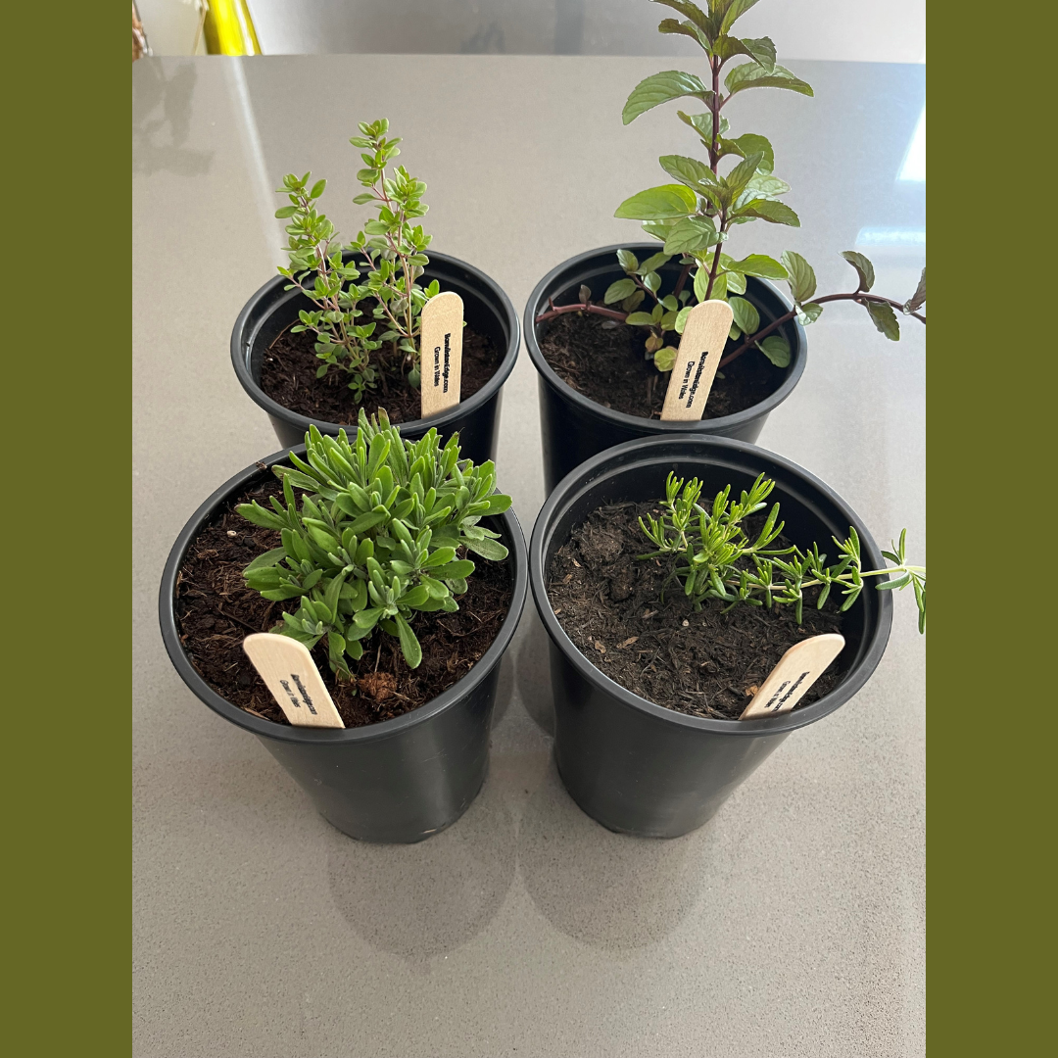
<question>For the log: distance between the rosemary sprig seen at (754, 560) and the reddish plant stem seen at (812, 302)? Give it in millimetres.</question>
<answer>approximately 117 millimetres</answer>
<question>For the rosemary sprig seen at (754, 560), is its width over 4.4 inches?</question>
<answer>no</answer>
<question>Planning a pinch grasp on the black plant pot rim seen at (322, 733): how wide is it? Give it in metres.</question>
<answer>approximately 0.118 metres</answer>
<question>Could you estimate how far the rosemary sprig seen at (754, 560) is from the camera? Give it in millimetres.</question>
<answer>approximately 403 millimetres</answer>
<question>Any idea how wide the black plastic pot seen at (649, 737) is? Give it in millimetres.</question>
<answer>approximately 127 millimetres</answer>
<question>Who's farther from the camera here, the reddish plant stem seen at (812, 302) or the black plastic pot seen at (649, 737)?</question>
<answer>the reddish plant stem</answer>
